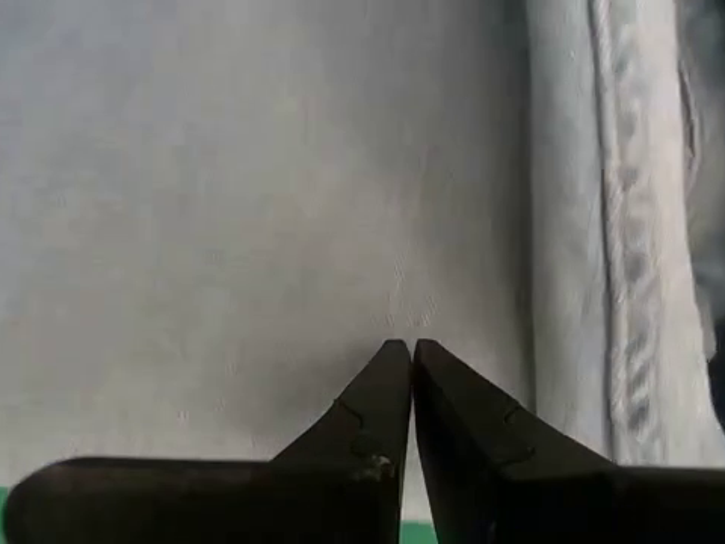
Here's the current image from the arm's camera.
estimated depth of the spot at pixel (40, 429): 137 mm
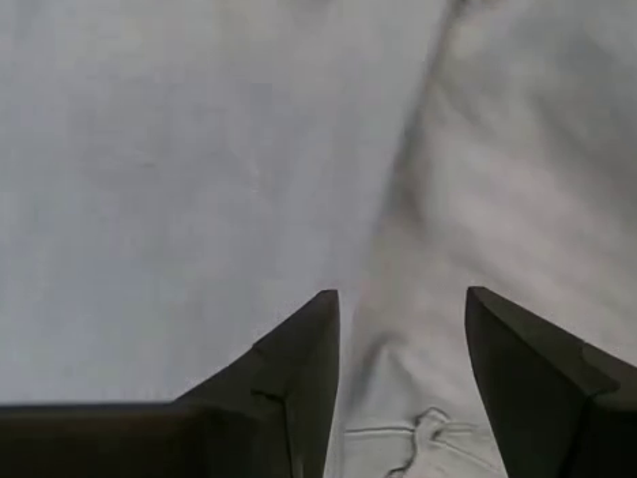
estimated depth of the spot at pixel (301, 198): 216 mm
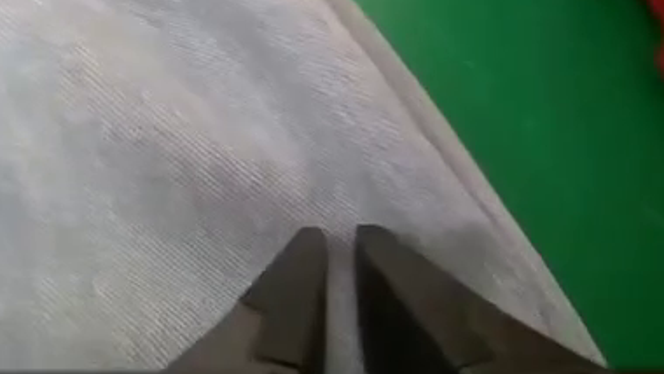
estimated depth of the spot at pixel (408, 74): 130 mm
